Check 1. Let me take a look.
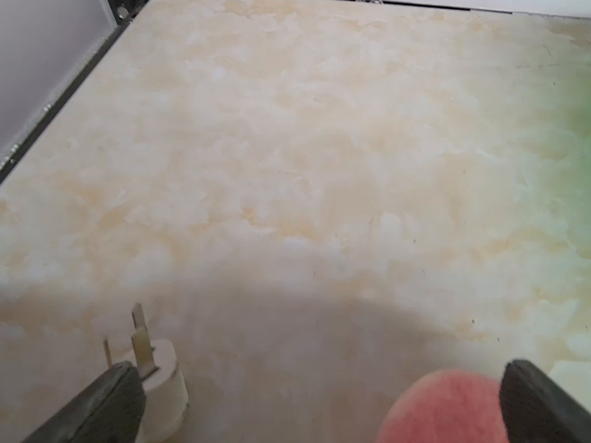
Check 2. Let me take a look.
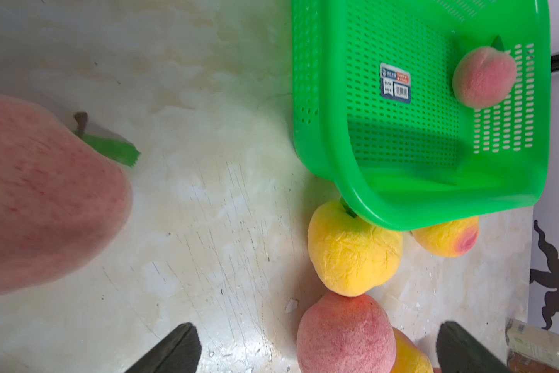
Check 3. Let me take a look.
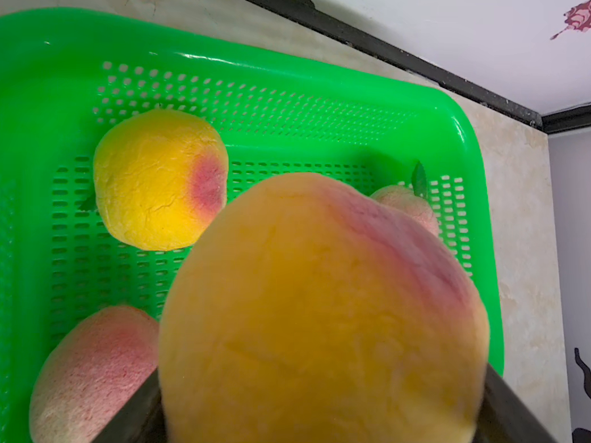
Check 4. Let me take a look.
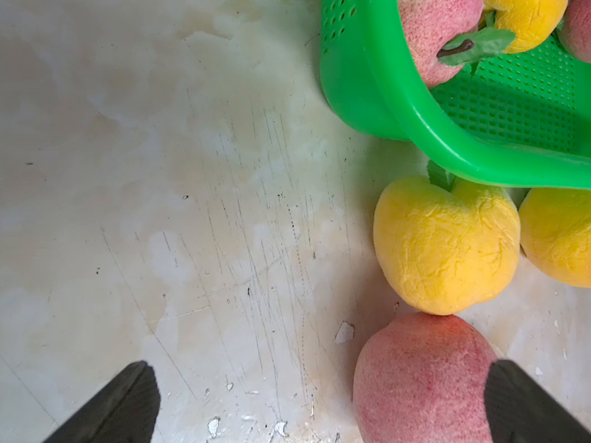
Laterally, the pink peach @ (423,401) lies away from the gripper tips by 5 centimeters right.
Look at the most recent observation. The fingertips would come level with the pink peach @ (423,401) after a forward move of 4 centimeters.
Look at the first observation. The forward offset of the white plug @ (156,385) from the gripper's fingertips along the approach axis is 3 centimeters.
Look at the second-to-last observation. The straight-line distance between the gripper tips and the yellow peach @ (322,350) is 3 centimeters.
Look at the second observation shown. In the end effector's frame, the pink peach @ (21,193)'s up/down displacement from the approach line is 5 centimeters up.
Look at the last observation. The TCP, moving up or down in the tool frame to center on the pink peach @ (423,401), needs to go 7 centimeters down.
